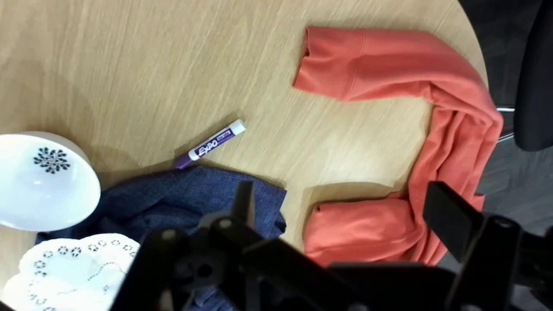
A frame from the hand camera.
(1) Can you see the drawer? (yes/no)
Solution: no
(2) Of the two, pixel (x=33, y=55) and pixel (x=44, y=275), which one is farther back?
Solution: pixel (x=44, y=275)
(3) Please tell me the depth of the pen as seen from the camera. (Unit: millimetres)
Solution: approximately 447 mm
